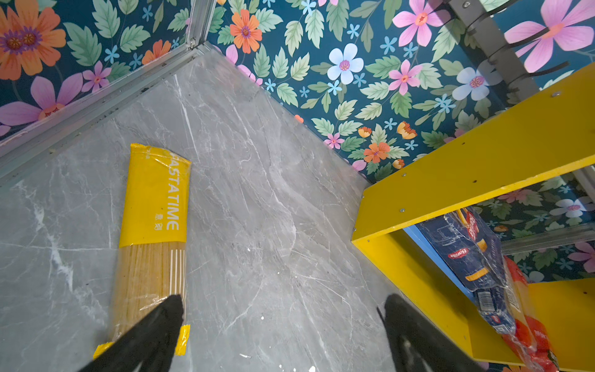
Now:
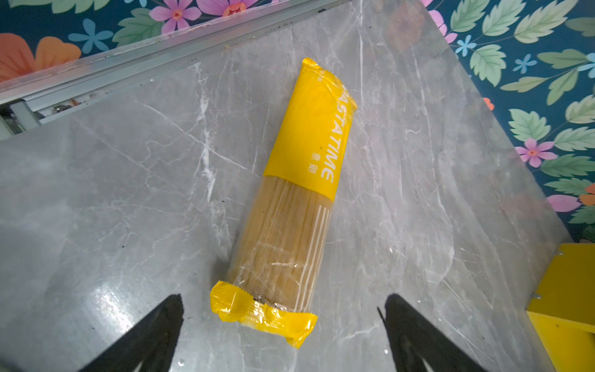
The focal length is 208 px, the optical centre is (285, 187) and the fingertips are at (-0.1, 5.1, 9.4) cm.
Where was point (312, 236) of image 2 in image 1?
[170, 274]
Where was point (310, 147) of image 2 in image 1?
[152, 212]
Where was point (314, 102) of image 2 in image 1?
[147, 176]
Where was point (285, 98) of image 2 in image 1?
[124, 178]
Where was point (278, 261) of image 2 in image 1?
[146, 305]
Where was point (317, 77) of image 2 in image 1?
[145, 156]
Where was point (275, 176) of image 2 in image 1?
[128, 245]
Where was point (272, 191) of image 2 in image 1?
[129, 257]
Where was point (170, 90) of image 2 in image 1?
out of view
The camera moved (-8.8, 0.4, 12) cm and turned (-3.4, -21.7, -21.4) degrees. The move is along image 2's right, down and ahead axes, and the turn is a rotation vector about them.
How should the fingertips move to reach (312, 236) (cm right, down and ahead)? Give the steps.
Match in image 1: (170, 274)
Lens distortion: small
With the camera's turn undone = (170, 274) rotated by (3.4, 21.7, 21.4) degrees = (241, 222)
Parallax in x = 241 - 312 = -71 px
Pixels from centre = 241 - 285 = -44 px
Depth = (focal length × move right - pixels from centre × move ahead) / parallax = (208 × (-8.8) - (-44) × 12) / (-71) = (-1830.4 - (-528)) / (-71) = -1302.4 / (-71) = 18.3 cm
Right of the camera ≈ 2.4 cm
Down from the camera ≈ 4.0 cm
Offset = (right, down, depth) - fingertips = (2.4, 4.0, 18.3) - (-0.1, 5.1, 9.4) = (2.5, -1.1, 8.9) cm
If I closed now, would that point be between the fingertips? no
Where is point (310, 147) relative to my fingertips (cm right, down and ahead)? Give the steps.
Match in image 1: (152, 212)
Lens distortion: small
With the camera's turn undone = (152, 212) rotated by (3.4, 21.7, 21.4) degrees = (246, 167)
Parallax in x = 246 - 310 = -64 px
Pixels from centre = 246 - 285 = -39 px
Depth = (focal length × move right - pixels from centre × move ahead) / parallax = (208 × (-8.8) - (-39) × 12) / (-64) = (-1830.4 - (-468)) / (-64) = -1362.4 / (-64) = 21.3 cm
Right of the camera ≈ 2.5 cm
Down from the camera ≈ -3.8 cm
Offset = (right, down, depth) - fingertips = (2.5, -3.8, 21.3) - (-0.1, 5.1, 9.4) = (2.6, -8.9, 11.9) cm
If I closed now, would that point be between the fingertips? no
